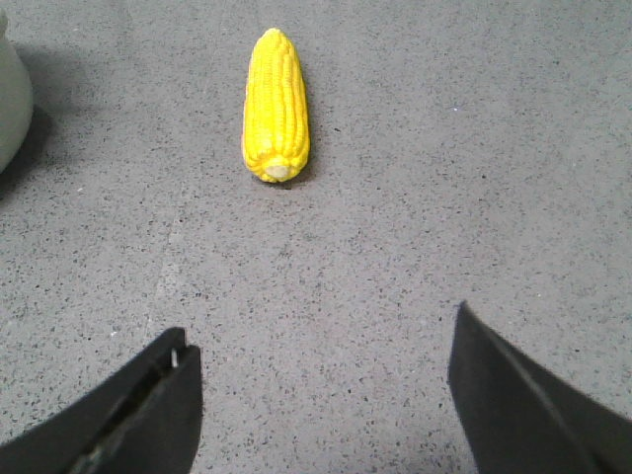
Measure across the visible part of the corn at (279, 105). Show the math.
Physical size ≈ 5.0 cm
Opposite edges: (244, 105), (306, 105)
Size in pixels = 306 - 244 = 62 px
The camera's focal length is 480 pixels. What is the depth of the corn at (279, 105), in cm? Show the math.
Distance = focal length * physical size / size in pixels = 480 * 5.0 / 62 = 38.7 cm
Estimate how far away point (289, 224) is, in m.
0.361
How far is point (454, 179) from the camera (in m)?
0.384
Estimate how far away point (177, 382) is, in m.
0.099
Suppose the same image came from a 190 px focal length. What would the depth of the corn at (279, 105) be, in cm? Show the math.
Distance = focal length * physical size / size in pixels = 190 * 5.0 / 62 = 15.3 cm
